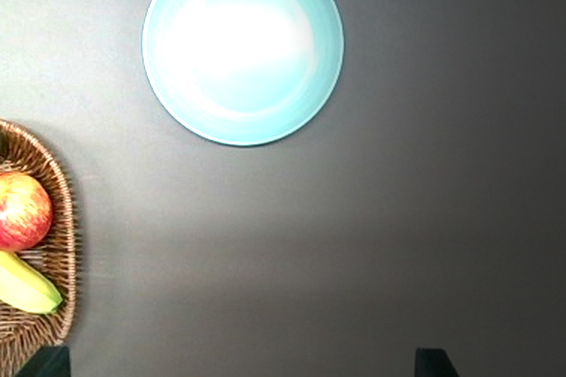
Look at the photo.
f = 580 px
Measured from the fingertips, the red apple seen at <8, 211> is 43.9 cm away.
